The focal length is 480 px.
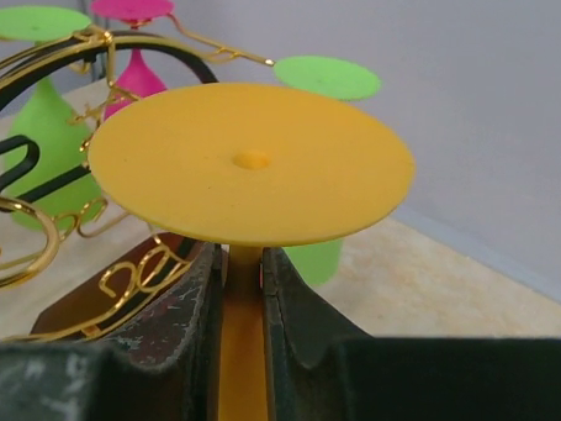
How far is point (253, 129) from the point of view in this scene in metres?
0.124

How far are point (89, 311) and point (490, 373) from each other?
47.4 centimetres

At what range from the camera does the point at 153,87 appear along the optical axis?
17.86 inches

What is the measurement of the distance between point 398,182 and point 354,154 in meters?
0.013

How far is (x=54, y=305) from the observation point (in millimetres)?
465

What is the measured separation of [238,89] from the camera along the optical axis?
0.141 meters

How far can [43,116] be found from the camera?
363 mm

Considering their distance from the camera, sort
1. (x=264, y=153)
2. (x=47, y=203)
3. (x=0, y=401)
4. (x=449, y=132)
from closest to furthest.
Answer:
(x=0, y=401)
(x=264, y=153)
(x=47, y=203)
(x=449, y=132)

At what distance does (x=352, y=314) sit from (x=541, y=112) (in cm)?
27.8

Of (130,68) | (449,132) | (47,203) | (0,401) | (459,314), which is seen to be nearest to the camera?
(0,401)

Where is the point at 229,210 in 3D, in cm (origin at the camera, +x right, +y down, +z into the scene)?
(-1.0, 0.0, 9.6)

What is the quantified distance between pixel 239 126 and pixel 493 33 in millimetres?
444

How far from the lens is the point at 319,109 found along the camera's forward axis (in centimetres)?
13.4

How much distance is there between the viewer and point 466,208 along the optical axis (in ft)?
1.935

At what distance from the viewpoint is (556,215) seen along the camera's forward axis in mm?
528

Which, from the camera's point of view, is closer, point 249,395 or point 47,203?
point 249,395

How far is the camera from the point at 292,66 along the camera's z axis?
33.9 cm

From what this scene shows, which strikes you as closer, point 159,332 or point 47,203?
point 159,332

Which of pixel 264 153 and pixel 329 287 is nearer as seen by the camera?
pixel 264 153

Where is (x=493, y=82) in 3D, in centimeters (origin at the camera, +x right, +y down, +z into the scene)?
(21.9, -13.2, 50.0)

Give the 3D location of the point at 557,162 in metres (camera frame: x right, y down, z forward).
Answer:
(0.283, -0.049, 0.501)

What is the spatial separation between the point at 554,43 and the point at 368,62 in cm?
19.6
